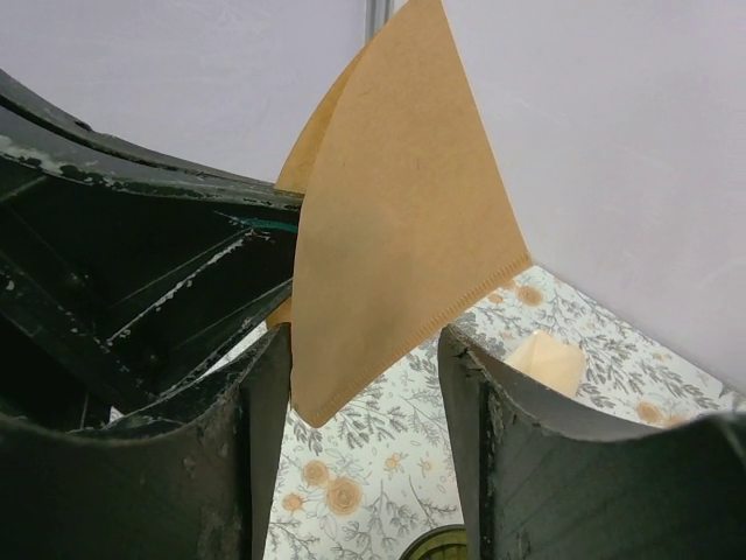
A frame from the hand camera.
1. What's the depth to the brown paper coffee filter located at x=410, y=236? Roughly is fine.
0.14m
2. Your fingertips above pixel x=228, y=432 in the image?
Yes
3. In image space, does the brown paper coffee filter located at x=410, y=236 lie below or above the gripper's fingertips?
Above
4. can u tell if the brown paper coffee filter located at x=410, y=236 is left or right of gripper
Right
